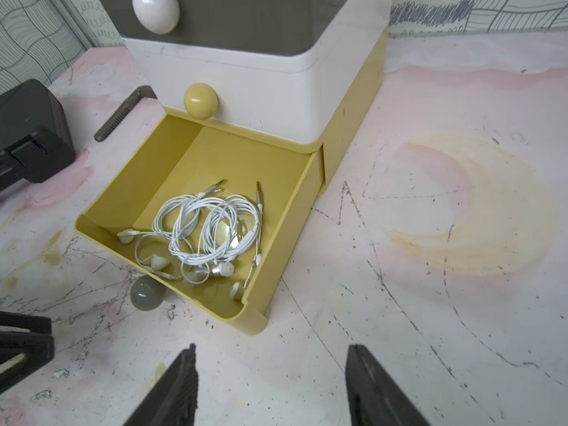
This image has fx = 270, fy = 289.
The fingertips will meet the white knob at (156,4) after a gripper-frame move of 7.4 centimetres to the left, 11.7 centimetres up and 14.3 centimetres forward.
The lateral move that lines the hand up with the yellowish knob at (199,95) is 6.1 centimetres to the left.
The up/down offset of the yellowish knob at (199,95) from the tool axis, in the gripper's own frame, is 6.3 centimetres up.
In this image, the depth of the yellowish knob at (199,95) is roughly 22.6 centimetres.
